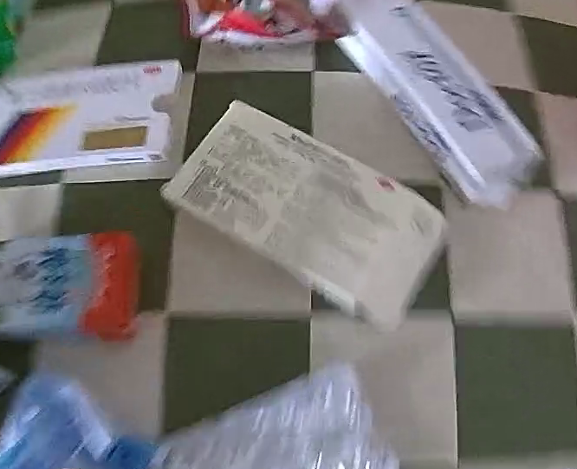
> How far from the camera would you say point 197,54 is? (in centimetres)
34.1 centimetres.
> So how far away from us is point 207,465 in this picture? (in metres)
0.242 metres.
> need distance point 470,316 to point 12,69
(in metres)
0.353 metres.
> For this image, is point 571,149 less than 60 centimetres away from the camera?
Yes.
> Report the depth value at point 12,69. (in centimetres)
34.8 centimetres.
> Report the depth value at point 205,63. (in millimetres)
337 millimetres.
